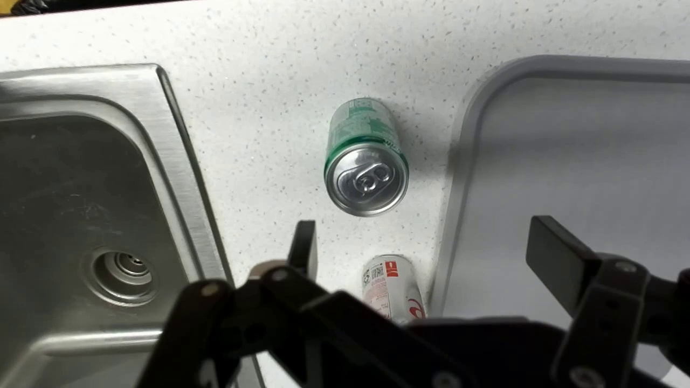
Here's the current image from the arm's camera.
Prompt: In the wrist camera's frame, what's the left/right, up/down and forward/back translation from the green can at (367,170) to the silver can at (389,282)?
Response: 2.6 cm to the right, then 10.0 cm down, then 12.0 cm forward

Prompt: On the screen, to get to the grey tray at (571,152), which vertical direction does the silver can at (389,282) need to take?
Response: up

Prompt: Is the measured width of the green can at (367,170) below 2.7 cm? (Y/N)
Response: N

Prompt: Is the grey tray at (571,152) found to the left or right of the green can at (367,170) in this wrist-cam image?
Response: right

